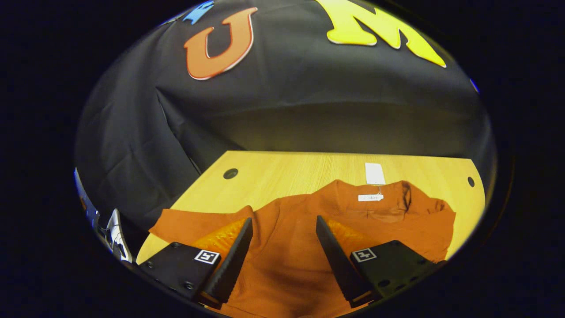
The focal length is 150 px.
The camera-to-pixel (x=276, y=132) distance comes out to 0.432 meters.
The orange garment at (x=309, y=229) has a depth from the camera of 0.228 meters.
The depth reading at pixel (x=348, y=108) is 0.303 meters.
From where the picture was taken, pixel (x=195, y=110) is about 0.413 meters away.
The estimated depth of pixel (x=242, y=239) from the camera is 0.096 meters.
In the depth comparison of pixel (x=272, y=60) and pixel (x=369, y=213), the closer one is pixel (x=369, y=213).
